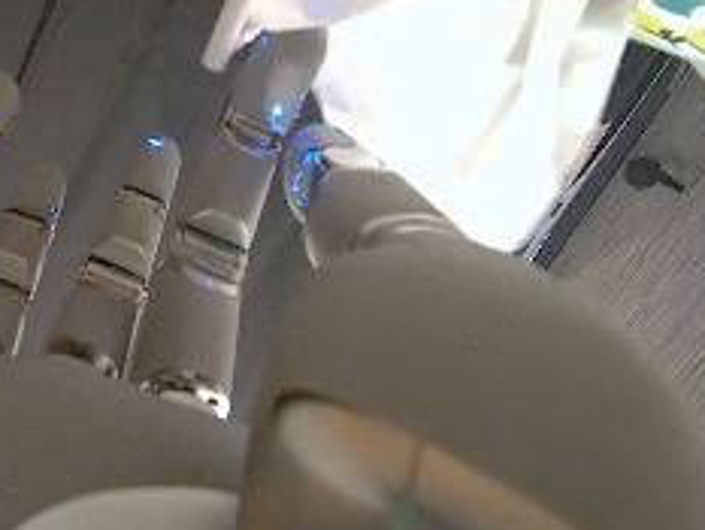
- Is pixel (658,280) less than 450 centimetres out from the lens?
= yes
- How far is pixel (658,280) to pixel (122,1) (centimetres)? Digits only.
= 188.1
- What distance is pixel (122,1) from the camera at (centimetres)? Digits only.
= 62.7
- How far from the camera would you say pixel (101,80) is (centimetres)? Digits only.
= 65.3
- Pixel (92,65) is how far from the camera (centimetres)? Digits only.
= 64.0
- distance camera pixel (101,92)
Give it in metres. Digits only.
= 0.660
